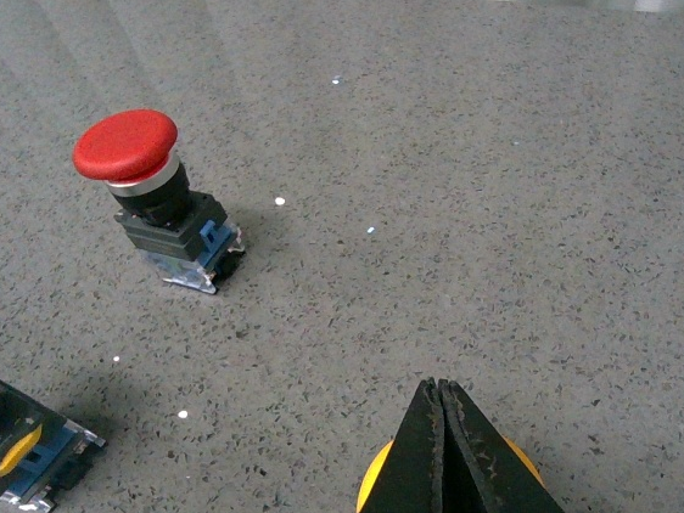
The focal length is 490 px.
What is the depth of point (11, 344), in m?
0.22
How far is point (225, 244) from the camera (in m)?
0.23
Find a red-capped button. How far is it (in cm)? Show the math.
Location: (125, 147)
Endpoints: (76, 145), (173, 145)
Span in pixels = 173 − 76 = 97 px
Actual span ≈ 3.5 cm
Depth = focal length × actual span / span in pixels = 490 × 3.5 / 97 = 17.7 cm
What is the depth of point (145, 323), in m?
0.22
